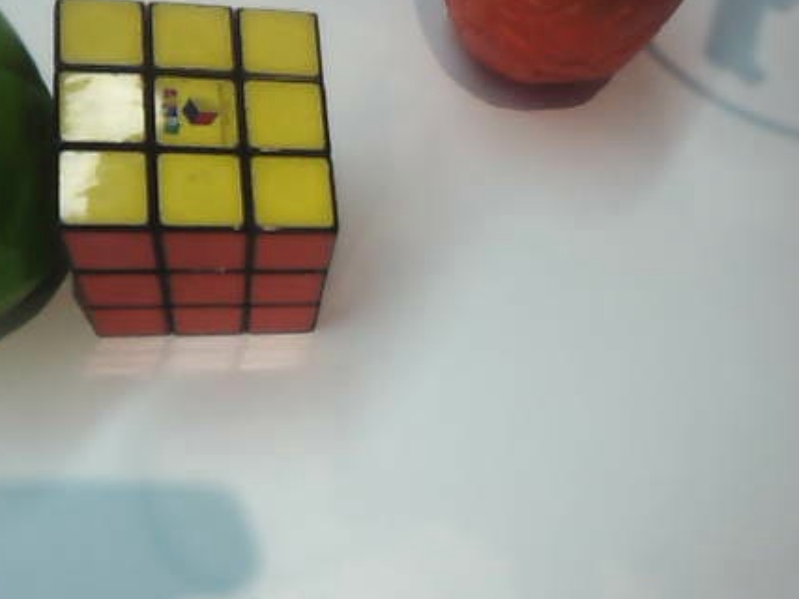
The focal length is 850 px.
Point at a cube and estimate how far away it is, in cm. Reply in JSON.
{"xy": [197, 189], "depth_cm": 17.6}
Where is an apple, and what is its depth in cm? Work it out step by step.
Location: (541, 21)
Opposite edges: (453, 22), (665, 22)
Apparent span = 665 - 453 = 212 px
Actual span ≈ 6.0 cm
Distance from the camera = focal length × actual span / apparent span = 850 × 6.0 / 212 = 24.1 cm
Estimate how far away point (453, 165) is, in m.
0.26
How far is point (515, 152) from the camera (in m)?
0.27
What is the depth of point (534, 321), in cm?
25.0
